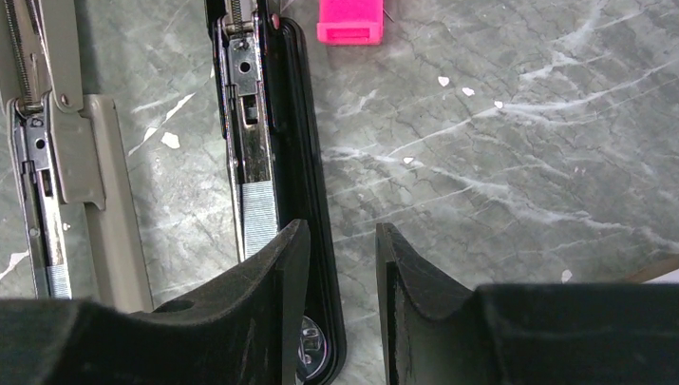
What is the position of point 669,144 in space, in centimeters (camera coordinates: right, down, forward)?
(12.9, -1.8, 15.3)

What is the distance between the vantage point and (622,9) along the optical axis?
0.500 ft

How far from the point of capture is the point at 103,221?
0.182m

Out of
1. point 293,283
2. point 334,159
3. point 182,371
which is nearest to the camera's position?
point 182,371

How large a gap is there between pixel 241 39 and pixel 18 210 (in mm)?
143

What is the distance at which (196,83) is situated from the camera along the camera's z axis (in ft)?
0.600

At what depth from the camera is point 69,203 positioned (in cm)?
16.9

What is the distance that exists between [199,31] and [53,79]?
0.060 meters

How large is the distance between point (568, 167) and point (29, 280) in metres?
0.248

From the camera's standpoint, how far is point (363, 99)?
171 mm

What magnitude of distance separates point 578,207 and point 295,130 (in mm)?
117

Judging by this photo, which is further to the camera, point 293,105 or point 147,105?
point 147,105

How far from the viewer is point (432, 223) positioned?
6.69 inches

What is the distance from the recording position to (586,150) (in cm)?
15.8

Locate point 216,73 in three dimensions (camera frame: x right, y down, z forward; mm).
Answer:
(-45, -44, 152)

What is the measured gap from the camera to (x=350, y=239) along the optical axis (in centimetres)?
17.6

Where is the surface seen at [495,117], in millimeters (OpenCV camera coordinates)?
(63, -30, 163)

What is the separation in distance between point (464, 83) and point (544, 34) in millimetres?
36

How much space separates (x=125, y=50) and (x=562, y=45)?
0.187 meters

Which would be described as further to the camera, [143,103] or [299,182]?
[143,103]

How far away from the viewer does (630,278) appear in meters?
0.156

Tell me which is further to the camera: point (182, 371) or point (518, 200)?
point (518, 200)

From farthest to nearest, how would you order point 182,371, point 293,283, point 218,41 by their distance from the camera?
point 218,41 → point 293,283 → point 182,371
